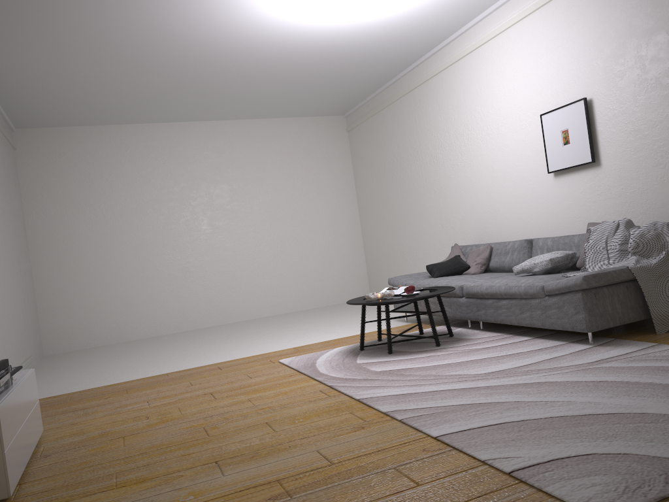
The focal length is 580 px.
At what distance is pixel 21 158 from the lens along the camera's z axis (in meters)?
8.13

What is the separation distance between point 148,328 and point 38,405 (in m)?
5.26

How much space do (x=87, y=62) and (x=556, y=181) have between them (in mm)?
4957

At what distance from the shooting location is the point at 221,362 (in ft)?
17.8

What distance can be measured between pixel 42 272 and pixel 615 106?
7551 mm

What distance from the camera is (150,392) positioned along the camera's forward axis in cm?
448

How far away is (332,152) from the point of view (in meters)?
9.95

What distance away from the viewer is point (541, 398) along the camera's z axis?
2.91 metres

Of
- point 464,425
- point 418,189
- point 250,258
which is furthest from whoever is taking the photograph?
point 250,258

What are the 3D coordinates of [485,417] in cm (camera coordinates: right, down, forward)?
(61, 78, 274)

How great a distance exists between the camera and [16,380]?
10.4 ft

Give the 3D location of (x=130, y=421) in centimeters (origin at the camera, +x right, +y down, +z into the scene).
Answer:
(-143, 107, 364)

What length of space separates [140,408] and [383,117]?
19.6ft

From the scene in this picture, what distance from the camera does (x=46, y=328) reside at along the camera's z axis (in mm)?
8155

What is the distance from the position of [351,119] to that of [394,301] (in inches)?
234

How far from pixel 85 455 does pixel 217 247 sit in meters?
6.22

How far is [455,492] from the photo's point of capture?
2.01 m

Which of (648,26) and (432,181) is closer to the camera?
(648,26)

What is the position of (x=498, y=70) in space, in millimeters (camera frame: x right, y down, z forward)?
(1503, -1925, 6167)

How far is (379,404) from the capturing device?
320 centimetres

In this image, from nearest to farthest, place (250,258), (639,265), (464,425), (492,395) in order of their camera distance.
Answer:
1. (464,425)
2. (492,395)
3. (639,265)
4. (250,258)

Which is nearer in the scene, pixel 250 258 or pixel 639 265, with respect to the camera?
pixel 639 265

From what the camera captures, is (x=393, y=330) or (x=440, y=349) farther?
(x=393, y=330)
